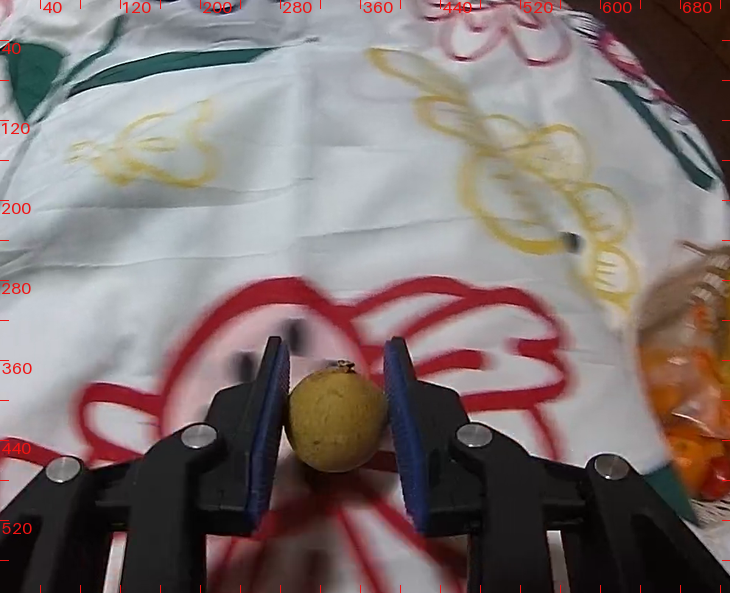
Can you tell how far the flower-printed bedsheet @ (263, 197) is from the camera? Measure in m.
0.174 m
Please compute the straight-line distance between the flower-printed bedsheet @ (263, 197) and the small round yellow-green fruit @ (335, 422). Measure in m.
0.100 m
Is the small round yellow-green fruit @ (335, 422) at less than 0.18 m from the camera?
Yes
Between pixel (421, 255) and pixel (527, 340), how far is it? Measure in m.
0.051 m
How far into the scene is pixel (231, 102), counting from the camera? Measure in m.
0.185 m
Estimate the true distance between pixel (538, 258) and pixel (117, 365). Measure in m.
0.165 m
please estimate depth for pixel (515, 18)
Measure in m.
0.364 m
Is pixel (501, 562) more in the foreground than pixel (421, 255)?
Yes
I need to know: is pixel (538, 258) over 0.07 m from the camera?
Yes
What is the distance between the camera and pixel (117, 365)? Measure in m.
0.139 m
